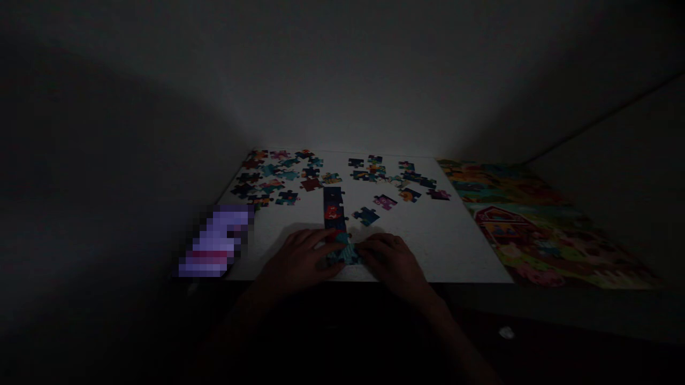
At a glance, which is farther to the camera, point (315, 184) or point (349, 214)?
point (315, 184)

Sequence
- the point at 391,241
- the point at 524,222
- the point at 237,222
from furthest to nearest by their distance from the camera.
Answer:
the point at 524,222 → the point at 237,222 → the point at 391,241

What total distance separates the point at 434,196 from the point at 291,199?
36.6 cm

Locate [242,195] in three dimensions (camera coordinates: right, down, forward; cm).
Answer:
(-22.4, 0.6, 38.5)

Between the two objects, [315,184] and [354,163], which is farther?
[354,163]

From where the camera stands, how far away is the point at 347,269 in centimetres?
29.1

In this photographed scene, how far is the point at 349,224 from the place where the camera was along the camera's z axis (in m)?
0.352

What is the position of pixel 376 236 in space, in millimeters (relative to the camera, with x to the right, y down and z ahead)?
(68, 105, 307)

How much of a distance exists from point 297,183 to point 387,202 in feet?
0.768

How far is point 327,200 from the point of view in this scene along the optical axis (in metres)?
0.392

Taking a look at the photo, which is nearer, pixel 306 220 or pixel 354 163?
pixel 306 220

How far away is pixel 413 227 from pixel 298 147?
17.29 inches

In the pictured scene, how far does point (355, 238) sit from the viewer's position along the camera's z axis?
33.1cm

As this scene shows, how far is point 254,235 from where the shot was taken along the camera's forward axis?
328 mm

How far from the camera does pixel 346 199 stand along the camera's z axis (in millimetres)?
398

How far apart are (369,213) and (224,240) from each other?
0.292 m

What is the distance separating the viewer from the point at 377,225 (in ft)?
1.171

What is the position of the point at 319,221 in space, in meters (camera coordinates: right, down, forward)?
(-0.041, 0.078, 0.350)

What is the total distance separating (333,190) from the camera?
41.7 centimetres

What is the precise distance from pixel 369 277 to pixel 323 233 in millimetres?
123

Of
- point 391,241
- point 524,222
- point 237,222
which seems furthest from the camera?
point 524,222

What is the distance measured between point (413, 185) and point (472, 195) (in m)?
0.163

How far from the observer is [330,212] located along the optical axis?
0.369 m
